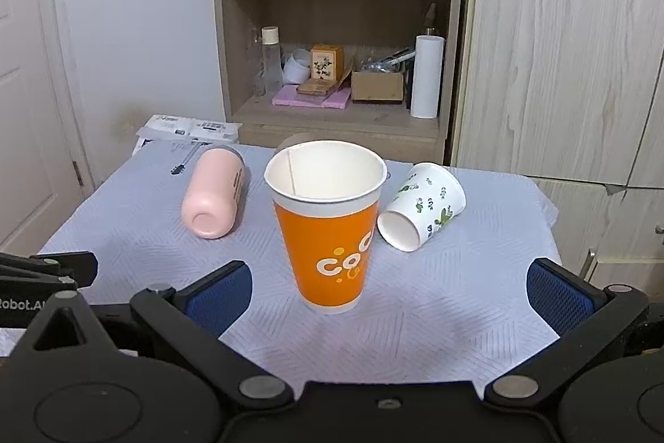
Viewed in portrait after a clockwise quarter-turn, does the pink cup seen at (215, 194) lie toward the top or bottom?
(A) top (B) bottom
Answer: A
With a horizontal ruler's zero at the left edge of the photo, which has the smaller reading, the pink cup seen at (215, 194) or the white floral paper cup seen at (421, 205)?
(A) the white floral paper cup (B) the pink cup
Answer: B
